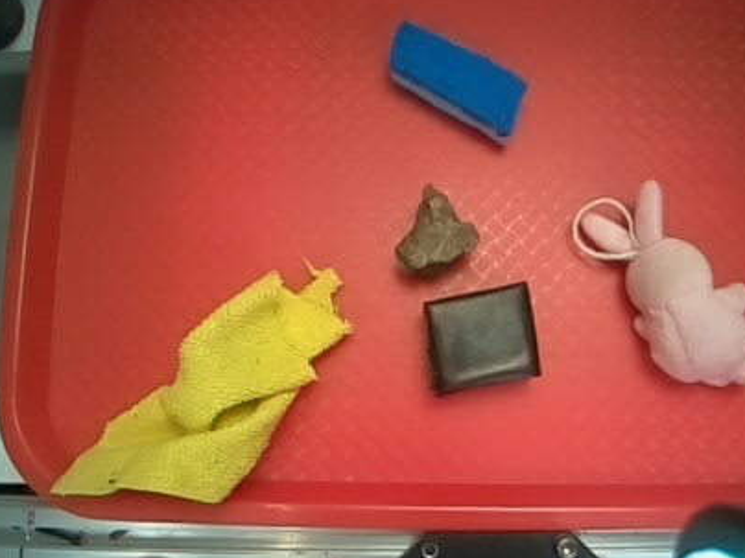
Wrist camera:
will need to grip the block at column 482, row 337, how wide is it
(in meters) It's about 0.048 meters across.
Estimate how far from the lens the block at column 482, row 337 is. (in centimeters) Maybe 26.9 centimeters.
